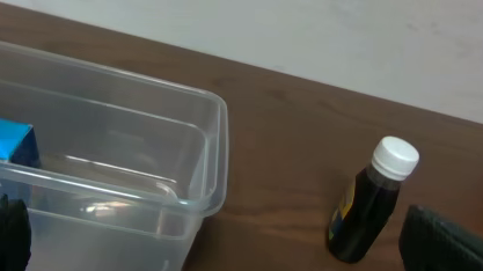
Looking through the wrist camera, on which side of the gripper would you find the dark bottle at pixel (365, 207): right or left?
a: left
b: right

b

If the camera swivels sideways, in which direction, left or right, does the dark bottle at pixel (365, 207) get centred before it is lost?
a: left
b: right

b

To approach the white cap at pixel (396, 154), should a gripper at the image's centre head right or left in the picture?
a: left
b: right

b

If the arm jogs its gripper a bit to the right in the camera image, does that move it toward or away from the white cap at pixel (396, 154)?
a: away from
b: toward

b

